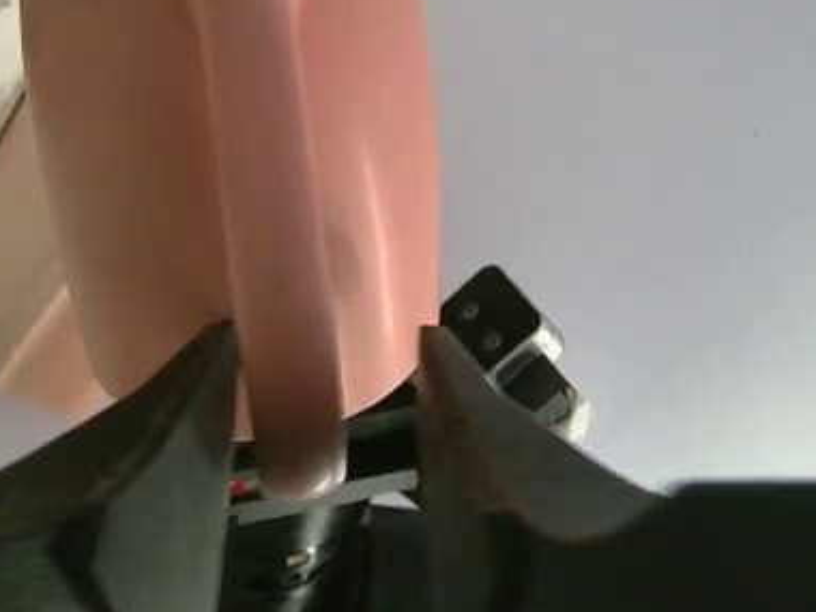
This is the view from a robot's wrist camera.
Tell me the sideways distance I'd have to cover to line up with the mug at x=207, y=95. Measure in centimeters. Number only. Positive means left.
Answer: 1.7
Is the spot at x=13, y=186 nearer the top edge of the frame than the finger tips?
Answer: yes
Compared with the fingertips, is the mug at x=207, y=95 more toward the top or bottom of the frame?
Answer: top
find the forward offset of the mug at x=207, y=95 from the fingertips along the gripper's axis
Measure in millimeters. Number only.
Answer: 16
